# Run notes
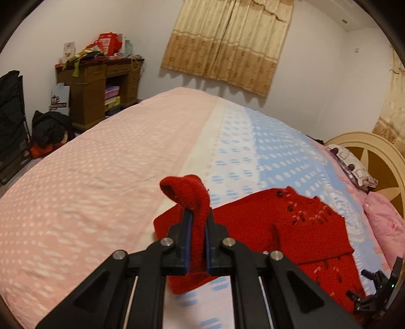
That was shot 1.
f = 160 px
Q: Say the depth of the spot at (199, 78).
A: 183 cm.
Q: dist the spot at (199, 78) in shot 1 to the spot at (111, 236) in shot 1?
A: 214 cm.
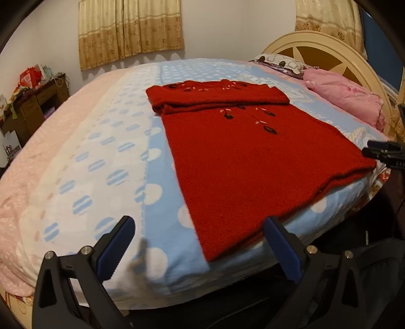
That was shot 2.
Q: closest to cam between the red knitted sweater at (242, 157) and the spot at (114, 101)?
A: The red knitted sweater at (242, 157).
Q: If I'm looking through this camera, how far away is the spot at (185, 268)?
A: 11 cm.
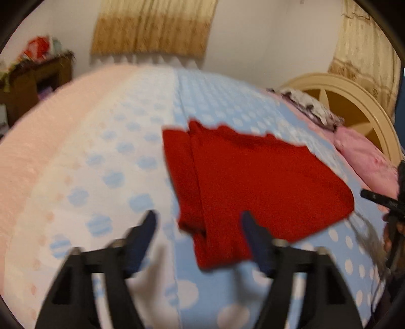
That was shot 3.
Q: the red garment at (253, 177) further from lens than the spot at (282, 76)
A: No.
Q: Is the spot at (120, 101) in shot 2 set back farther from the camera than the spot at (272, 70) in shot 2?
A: No.
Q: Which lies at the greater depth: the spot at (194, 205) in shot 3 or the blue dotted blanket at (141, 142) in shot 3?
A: The blue dotted blanket at (141, 142) in shot 3.
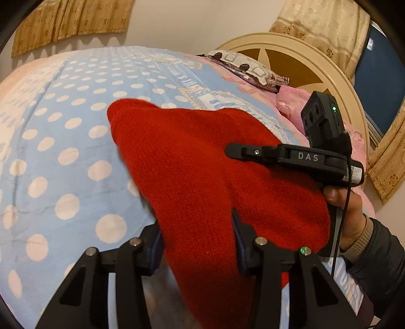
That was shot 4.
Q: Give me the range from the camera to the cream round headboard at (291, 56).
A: 74 cm.
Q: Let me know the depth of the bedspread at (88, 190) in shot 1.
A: 25 cm.
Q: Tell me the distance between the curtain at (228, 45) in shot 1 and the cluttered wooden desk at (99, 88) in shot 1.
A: 159 cm.
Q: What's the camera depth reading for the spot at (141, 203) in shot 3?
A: 18 cm.
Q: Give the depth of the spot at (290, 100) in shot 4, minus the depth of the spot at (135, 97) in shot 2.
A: 10 cm.
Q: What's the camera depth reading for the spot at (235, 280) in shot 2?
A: 13 cm.
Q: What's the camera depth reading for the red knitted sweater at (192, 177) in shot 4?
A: 12 cm.
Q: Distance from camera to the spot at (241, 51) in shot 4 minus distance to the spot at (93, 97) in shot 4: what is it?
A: 83 cm.
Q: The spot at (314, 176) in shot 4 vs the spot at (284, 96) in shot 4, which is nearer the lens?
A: The spot at (314, 176) in shot 4.
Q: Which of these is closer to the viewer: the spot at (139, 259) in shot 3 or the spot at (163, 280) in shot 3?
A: The spot at (139, 259) in shot 3.
